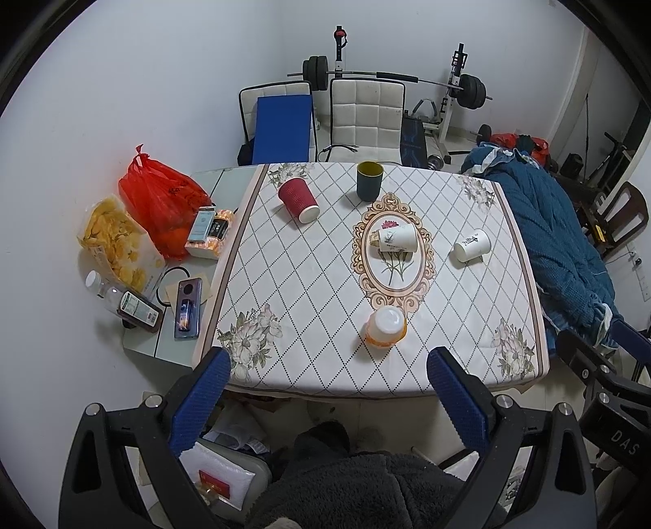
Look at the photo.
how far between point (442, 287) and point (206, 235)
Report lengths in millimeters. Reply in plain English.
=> I get 634 mm.
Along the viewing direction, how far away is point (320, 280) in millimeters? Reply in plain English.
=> Point (320, 280) sits about 608 mm away.
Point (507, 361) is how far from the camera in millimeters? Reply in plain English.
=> The camera is 476 mm from point (507, 361).
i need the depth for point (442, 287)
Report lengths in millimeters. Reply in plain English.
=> Maybe 583 mm.
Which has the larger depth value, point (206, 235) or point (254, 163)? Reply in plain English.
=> Point (254, 163) is further.
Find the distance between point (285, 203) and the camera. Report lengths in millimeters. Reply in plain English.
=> Roughly 678 mm from the viewpoint.
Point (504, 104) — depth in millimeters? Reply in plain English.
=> I'd estimate 1667 mm.
